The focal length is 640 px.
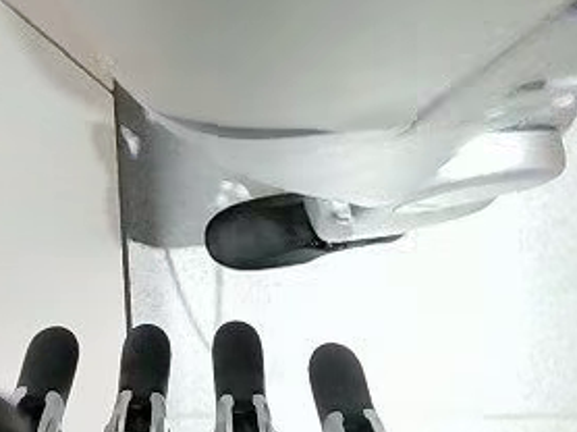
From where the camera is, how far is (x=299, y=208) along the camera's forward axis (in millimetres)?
574

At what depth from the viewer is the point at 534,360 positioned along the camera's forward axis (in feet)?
2.00

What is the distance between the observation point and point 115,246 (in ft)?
1.66

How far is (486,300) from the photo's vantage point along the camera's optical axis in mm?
612

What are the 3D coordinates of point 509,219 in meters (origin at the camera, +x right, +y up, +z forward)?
(0.185, -0.003, 0.617)

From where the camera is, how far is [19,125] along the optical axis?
350 millimetres

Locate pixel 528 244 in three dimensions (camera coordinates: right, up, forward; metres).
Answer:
(0.200, -0.024, 0.616)

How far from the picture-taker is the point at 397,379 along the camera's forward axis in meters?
0.60

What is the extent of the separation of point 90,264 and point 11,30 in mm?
171

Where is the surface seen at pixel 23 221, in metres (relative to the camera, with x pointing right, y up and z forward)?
(-0.146, -0.003, 0.343)

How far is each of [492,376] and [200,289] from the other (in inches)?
10.27

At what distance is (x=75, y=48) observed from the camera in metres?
0.45

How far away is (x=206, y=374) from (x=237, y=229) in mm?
137

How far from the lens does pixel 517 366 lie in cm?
60.9

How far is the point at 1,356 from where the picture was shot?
30.5cm
